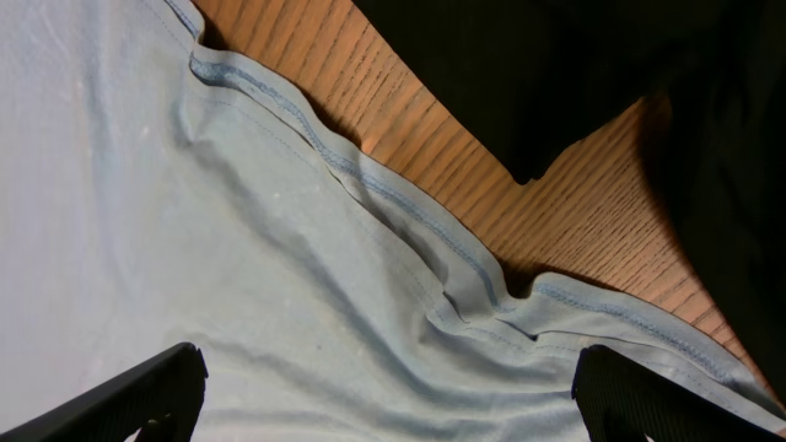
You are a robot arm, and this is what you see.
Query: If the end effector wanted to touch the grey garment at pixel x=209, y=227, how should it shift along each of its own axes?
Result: Left 0.110 m, down 0.033 m, forward 0.144 m.
